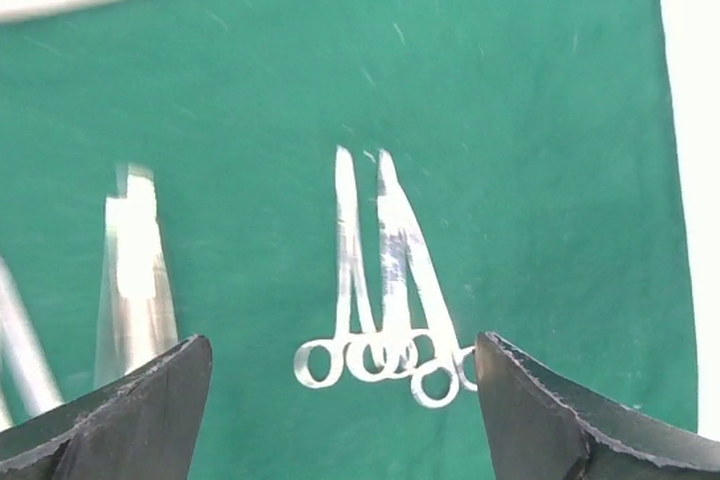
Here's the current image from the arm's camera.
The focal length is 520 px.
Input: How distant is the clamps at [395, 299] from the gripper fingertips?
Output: Approximately 174 millimeters
